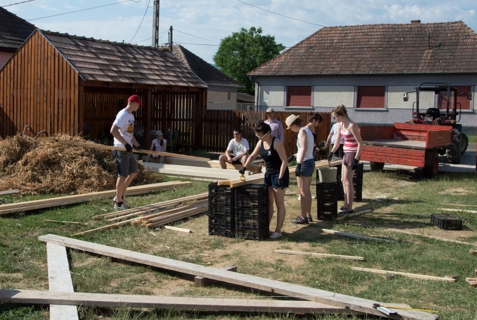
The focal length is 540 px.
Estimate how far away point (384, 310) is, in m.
4.350
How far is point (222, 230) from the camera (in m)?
7.621
